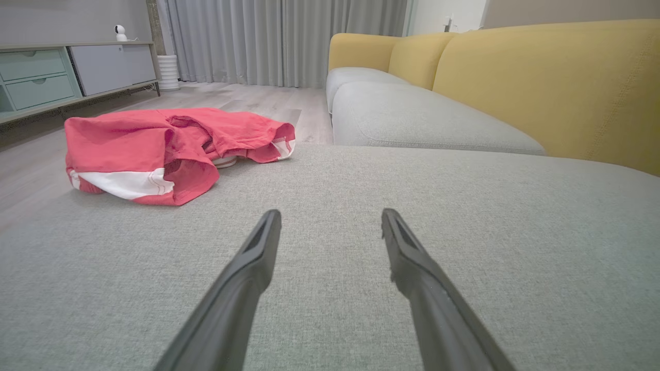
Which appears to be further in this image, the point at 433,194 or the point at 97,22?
the point at 97,22

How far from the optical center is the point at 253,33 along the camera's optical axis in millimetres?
3253

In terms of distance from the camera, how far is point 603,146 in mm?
612

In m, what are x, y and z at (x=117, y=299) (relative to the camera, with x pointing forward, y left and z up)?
(0.175, 0.154, -0.074)

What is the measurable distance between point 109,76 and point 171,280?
251.4 centimetres

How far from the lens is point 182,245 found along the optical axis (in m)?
0.218

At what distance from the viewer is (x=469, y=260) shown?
0.716 ft

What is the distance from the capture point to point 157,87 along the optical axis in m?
2.497

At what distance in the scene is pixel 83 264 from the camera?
7.80 inches

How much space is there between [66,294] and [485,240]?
35.1 cm

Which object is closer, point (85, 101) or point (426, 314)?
point (426, 314)

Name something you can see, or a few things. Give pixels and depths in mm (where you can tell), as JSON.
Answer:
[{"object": "drawer cabinet", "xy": [51, 82]}, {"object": "yellow backrest", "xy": [541, 82], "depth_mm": 765}]

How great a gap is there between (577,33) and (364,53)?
2196 mm

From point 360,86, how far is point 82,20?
246.4cm

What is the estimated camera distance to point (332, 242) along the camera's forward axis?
0.229 m

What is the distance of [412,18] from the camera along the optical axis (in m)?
2.936

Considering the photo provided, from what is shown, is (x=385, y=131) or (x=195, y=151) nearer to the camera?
(x=195, y=151)

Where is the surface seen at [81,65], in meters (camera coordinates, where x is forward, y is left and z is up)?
(1.604, 1.688, 0.892)
